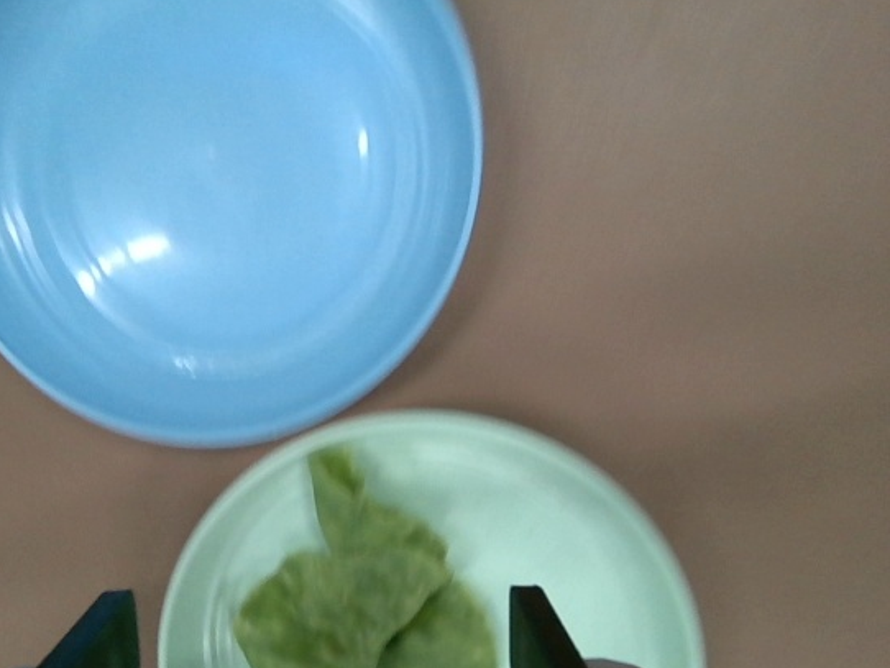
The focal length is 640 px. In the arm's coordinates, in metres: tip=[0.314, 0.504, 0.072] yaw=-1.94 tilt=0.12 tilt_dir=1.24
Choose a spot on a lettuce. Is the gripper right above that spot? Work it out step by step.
Lettuce: at (371, 642)
Going straight down, the gripper lands at: (353, 520)
Gap right in the image ≈ 0.005 m
Gap up in the image ≈ -0.042 m
Image right, in the arm's axes = (cos(yaw), sin(yaw)) = (cos(-1.94), sin(-1.94)) = (-0.361, -0.933)
Image up, in the arm's axes = (-sin(yaw), cos(yaw)) = (0.933, -0.361)
Move = gap right × image right + gap up × image up = 0.005 × (-0.361, -0.933) + (-0.042) × (0.933, -0.361) = (-0.041, 0.010) m
Goal = tip + move = (0.314, 0.504) + (-0.041, 0.010) = (0.273, 0.514) m
Distance to move = √((-0.041)² + 0.010²) = 0.042 m
Lined up (within 0.02 m)? 0.042 ≥ 0.02, so no
